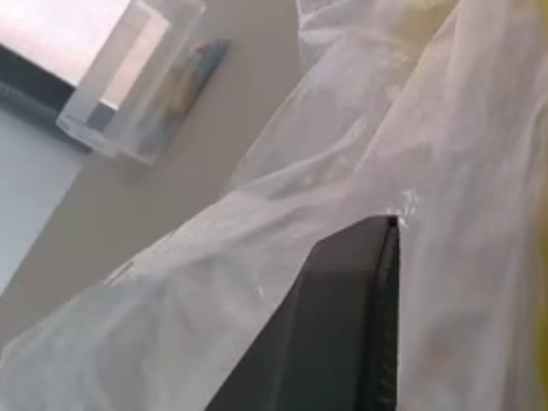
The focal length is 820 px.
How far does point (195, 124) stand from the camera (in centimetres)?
48.5

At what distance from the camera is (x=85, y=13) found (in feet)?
2.74

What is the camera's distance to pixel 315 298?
76 millimetres

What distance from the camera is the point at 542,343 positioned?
9.5cm

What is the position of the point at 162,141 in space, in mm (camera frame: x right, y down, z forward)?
(-66, -39, 515)

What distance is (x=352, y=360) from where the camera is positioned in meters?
0.07

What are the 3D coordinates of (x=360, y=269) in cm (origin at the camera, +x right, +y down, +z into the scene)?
(0.8, 0.6, 7.9)

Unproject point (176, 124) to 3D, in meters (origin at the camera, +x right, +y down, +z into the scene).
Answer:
(-0.058, -0.049, 0.512)

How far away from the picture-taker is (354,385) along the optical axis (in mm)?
66

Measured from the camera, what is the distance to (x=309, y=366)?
0.227 ft

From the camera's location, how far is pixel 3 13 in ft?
2.69

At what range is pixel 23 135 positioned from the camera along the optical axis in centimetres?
80.7
